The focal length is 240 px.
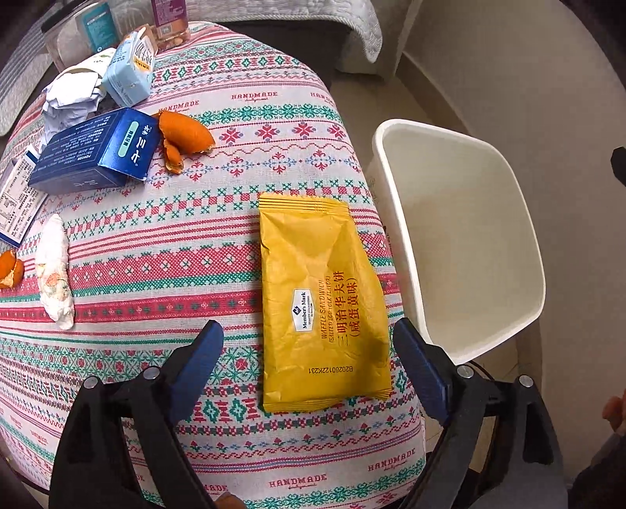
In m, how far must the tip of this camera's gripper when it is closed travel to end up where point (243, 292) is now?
0.042

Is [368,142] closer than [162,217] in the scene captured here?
No

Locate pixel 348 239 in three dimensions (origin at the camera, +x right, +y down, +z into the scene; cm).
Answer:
(2.4, -1.1, 14.1)

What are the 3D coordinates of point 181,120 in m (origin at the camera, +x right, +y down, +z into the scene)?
(-0.093, -0.102, 0.138)

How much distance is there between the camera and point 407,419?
0.437ft

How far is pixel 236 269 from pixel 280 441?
11.4 cm

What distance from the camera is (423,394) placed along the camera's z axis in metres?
0.075

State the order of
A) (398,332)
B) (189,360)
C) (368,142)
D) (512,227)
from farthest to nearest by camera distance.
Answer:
(368,142) > (512,227) > (398,332) > (189,360)

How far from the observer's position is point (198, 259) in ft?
0.459

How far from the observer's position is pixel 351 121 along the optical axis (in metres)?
0.520

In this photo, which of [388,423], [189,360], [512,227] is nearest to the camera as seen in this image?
[189,360]

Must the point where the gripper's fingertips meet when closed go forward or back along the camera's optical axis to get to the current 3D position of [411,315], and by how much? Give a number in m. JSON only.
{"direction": "forward", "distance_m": 0.025}

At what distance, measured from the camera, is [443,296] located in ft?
1.194

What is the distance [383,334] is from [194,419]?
131mm

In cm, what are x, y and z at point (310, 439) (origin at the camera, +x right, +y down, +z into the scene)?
(0.1, 11.6, 12.4)

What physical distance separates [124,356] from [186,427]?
0.202 feet

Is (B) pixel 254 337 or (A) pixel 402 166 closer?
(B) pixel 254 337

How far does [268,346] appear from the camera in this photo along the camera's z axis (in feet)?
0.407

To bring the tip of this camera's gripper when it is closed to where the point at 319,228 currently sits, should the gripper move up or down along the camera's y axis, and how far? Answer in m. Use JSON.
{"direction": "up", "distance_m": 0.053}

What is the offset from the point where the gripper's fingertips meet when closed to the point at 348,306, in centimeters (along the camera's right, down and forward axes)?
(2.3, -0.8, 0.3)

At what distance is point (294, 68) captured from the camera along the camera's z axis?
0.193m

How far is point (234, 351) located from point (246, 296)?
0.034m

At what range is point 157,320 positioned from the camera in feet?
0.415

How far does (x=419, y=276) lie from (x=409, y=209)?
0.413 feet

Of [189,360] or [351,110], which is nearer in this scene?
[189,360]

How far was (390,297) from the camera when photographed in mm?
152

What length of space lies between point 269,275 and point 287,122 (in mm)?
126
